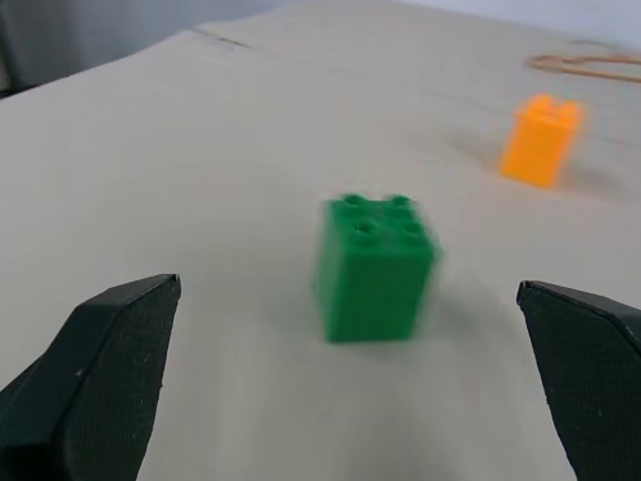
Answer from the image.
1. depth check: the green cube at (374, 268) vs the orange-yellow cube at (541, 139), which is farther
the orange-yellow cube
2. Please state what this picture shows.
The picture shows a green toy building block between two dark gripper fingers on a pale surface, with an orange block farther back.
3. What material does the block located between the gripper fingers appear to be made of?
Smooth, hard plastic.
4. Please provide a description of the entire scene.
A pale, flat surface fills most of the view, with a green studded block near the center and an orange block farther back on the right. Two dark gripper fingers extend into the frame from the lower left and lower right. A thin, brownish-orange object lies near the upper right edge, and the image is somewhat blurred.
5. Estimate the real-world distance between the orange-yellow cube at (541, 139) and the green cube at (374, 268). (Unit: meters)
0.162 metres
